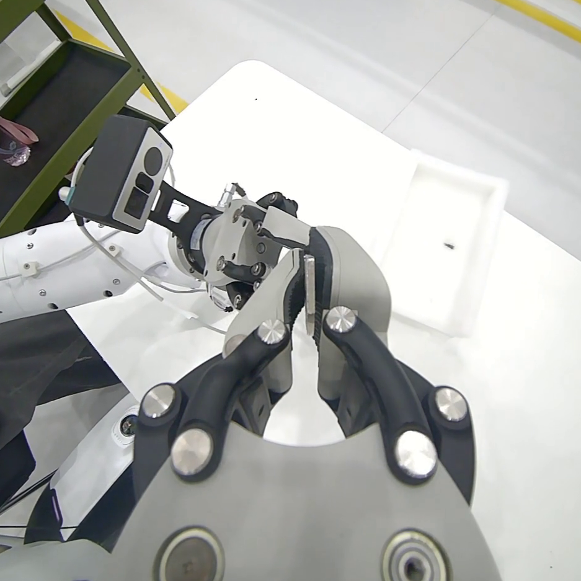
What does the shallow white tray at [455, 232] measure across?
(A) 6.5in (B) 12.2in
A
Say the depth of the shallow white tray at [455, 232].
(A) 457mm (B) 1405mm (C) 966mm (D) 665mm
A
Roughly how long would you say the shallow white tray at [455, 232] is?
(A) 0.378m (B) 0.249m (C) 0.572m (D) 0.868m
B
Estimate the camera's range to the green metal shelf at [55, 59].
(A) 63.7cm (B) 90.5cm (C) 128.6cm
B
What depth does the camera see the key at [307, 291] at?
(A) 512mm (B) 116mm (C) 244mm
B
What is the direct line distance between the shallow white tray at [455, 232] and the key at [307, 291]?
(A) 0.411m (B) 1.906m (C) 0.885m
A
